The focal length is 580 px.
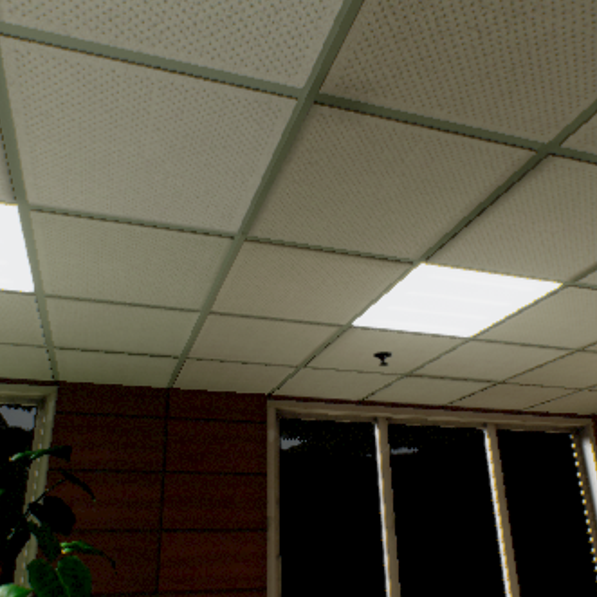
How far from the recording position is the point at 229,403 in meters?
5.62

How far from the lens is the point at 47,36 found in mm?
1782

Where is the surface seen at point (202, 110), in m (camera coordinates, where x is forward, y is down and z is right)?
(2.07, -0.66, -0.34)

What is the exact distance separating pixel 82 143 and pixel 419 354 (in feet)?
10.6

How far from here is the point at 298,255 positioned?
3.07m

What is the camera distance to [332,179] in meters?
2.47

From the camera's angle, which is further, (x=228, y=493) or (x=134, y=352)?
(x=228, y=493)

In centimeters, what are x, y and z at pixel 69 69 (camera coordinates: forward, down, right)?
(188, -73, -74)

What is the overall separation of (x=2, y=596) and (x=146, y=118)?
9.32 feet

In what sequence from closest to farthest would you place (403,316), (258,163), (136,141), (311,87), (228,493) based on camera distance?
(311,87), (136,141), (258,163), (403,316), (228,493)

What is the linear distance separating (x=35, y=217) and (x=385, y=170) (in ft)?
5.26

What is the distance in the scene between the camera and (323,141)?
7.36 ft

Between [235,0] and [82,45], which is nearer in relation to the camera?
[235,0]

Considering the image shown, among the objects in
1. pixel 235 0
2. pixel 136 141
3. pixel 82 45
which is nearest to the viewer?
pixel 235 0

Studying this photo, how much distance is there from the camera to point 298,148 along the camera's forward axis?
2.28 meters

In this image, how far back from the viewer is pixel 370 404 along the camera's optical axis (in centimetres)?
610

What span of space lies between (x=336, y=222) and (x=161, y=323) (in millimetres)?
1687

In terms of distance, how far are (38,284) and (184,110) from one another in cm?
179

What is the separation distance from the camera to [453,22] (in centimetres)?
177

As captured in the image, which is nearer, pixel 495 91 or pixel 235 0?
pixel 235 0

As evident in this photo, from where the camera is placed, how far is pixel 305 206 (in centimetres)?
265

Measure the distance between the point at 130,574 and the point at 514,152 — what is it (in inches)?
174

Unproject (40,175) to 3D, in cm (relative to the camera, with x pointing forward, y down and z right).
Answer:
(239, -50, -107)
